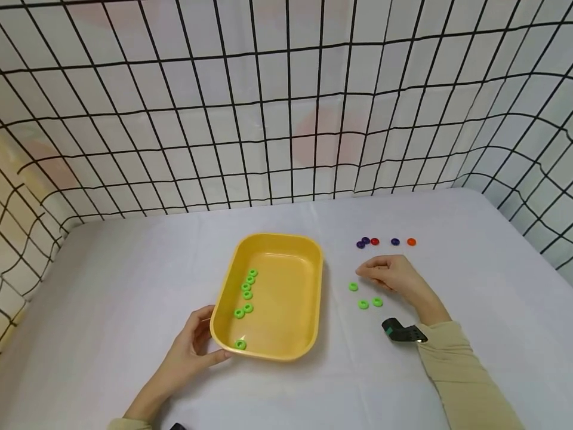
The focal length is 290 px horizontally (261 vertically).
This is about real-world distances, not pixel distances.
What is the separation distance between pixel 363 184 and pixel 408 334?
1.243ft

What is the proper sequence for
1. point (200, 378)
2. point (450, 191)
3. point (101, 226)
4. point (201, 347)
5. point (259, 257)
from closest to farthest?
point (200, 378), point (201, 347), point (259, 257), point (101, 226), point (450, 191)

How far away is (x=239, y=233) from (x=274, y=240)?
142mm

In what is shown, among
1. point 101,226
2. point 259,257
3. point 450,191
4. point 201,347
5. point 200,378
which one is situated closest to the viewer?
point 200,378

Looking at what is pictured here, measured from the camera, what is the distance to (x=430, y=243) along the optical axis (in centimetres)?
61.6

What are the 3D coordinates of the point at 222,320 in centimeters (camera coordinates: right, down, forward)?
(-10.5, 19.3, 46.5)

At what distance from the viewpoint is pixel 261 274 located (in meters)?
0.560

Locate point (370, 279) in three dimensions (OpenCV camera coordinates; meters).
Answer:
(0.149, 0.129, 0.524)

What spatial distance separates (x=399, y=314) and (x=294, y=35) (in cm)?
53.2

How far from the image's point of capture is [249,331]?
1.596 ft

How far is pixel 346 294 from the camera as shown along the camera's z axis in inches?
20.99

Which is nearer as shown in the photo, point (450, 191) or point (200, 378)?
point (200, 378)

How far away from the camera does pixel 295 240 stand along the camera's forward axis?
0.536 m

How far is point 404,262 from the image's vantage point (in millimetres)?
498

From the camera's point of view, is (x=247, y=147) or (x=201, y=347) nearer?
(x=201, y=347)

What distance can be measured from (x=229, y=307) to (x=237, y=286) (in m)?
0.043

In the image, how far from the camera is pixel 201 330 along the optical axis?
46.5 cm

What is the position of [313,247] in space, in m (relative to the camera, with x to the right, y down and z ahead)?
(0.048, 0.067, 0.532)

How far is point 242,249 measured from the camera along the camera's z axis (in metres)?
0.528

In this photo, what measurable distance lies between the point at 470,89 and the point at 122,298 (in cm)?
78.4

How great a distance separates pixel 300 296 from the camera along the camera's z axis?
0.525 metres

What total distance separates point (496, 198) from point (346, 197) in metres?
0.369
